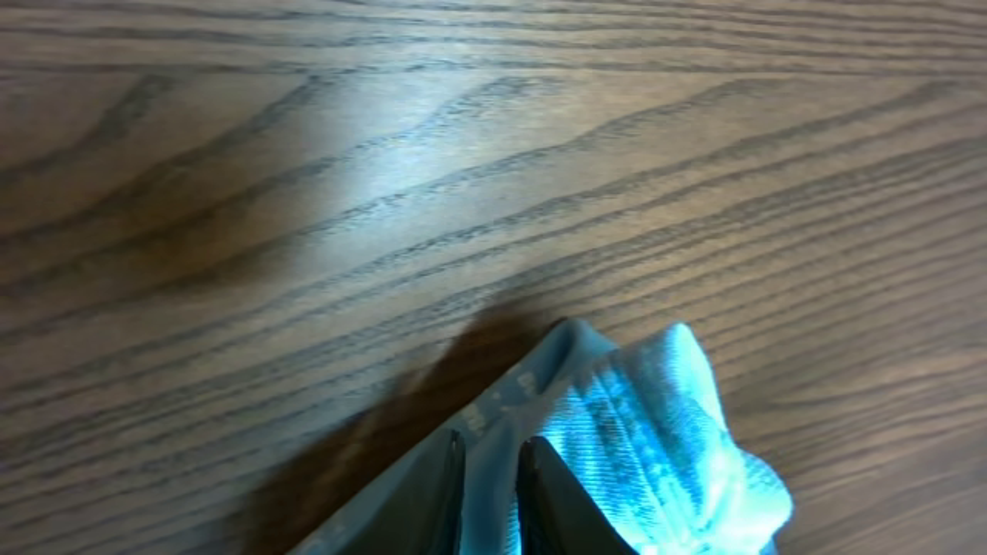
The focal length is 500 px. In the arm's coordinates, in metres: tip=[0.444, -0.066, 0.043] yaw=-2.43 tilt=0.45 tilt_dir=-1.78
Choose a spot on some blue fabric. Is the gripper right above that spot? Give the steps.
Blue fabric: at (622, 403)
Going straight down, the gripper lands at: (427, 365)
Offset right in the image ≈ 0.027 m
Offset up in the image ≈ 0.007 m, after correcting for the viewing angle (in raw pixels, the point is below the landing spot)
Image right, in the arm's axes = (cos(yaw), sin(yaw)) = (cos(-2.43), sin(-2.43)) = (-0.757, -0.653)
Image up, in the arm's axes = (-sin(yaw), cos(yaw)) = (0.653, -0.757)
Move = offset right × image right + offset up × image up = 0.027 × (-0.757, -0.653) + 0.007 × (0.653, -0.757) = (-0.016, -0.023) m
Goal = tip + move = (0.444, -0.066) + (-0.016, -0.023) = (0.428, -0.089) m
Distance to move = √((-0.016)² + (-0.023)²) = 0.028 m
Lined up (within 0.02 m)? 0.028 ≥ 0.02, so no
